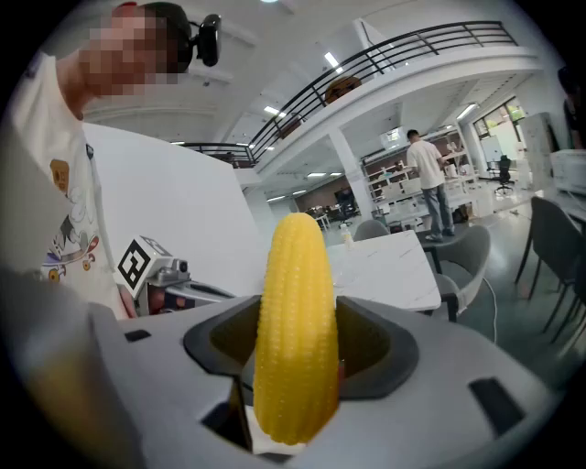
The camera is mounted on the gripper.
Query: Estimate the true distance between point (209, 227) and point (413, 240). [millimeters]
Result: Roughly 1574 mm.
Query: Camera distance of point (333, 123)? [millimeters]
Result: Looks like 2196 mm.
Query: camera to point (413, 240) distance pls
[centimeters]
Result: I'd say 67.5 cm.
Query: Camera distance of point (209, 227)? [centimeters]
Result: It's roughly 115.9 cm from the lens.
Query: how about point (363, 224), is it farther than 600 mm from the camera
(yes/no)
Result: Yes
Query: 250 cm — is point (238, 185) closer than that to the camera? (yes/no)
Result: Yes
